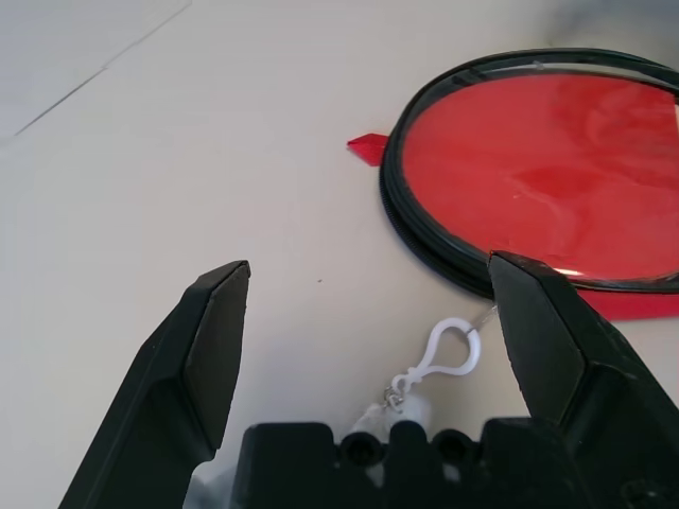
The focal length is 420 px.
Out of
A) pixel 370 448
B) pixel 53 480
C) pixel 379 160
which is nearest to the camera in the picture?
pixel 370 448

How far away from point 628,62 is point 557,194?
0.103m

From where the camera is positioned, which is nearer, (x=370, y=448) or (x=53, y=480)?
(x=370, y=448)

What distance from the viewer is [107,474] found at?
0.061 meters

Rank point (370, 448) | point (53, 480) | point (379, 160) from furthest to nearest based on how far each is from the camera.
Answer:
point (379, 160), point (53, 480), point (370, 448)

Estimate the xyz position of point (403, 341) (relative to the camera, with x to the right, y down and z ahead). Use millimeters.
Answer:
(30, 39, 195)

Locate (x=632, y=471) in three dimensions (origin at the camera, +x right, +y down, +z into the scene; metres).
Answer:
(0.047, 0.034, 0.067)

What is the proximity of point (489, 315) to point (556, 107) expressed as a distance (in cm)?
13.9

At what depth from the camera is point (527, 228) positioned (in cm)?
20.7

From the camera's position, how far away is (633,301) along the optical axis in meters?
0.181

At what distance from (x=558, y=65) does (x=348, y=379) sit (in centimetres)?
22.8

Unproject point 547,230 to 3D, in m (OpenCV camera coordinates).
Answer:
(0.102, -0.013, 0.204)

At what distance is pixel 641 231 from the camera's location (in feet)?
0.647

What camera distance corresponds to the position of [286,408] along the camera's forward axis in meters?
0.183

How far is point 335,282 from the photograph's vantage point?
0.215 metres

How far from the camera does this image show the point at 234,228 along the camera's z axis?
0.784 ft

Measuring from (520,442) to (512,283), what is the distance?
0.053 meters

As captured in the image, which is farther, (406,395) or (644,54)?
(644,54)

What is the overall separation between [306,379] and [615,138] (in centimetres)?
20.8

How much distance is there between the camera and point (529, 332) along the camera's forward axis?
9.5 centimetres

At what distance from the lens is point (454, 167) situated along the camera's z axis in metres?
0.235

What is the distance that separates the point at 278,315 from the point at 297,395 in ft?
0.134
